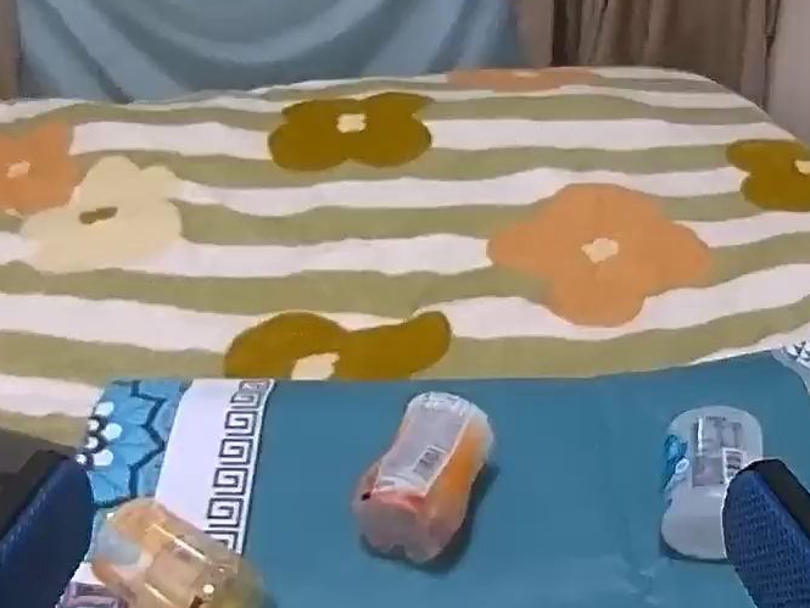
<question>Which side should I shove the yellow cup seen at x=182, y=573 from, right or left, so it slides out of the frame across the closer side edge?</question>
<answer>right</answer>
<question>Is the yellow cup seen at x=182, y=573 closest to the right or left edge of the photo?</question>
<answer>left</answer>
